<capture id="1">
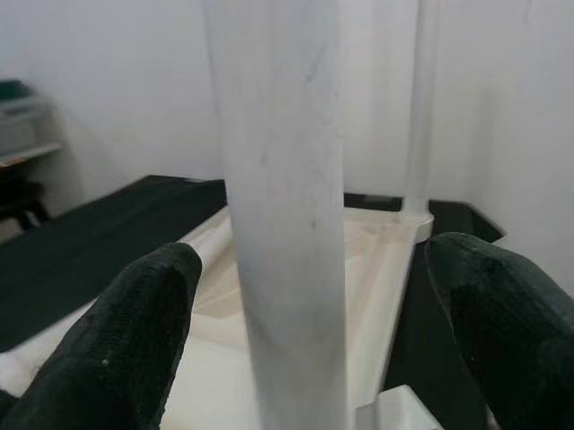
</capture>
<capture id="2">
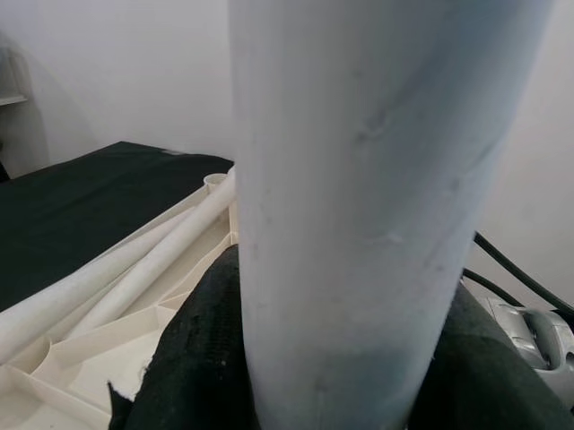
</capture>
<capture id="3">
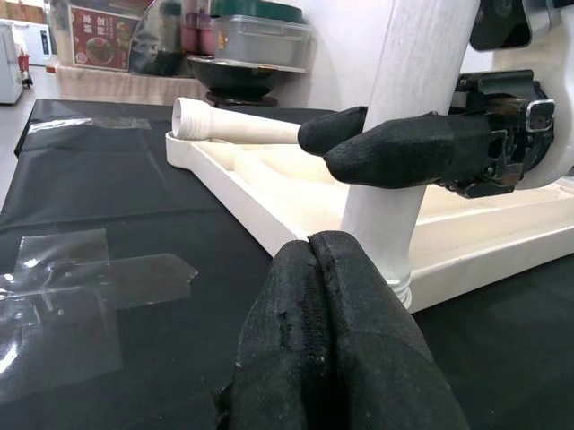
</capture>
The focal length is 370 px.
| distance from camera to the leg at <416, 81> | 15.0 cm |
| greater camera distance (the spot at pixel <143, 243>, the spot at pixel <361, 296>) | the spot at pixel <143, 243> |
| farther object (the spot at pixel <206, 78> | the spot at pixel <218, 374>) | the spot at pixel <206, 78> |
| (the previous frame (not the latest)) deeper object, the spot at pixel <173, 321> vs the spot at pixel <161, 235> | the spot at pixel <161, 235> |
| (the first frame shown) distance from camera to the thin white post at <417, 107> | 58.7 cm |
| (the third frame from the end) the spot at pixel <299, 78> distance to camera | 7.8 cm |
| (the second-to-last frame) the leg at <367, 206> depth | 5.1 cm |
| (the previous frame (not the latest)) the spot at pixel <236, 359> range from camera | 6.0 cm |
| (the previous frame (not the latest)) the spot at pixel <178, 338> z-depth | 6.2 cm |
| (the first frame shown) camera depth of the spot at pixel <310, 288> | 9.4 cm |
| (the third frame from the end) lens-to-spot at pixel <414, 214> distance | 61.7 cm |
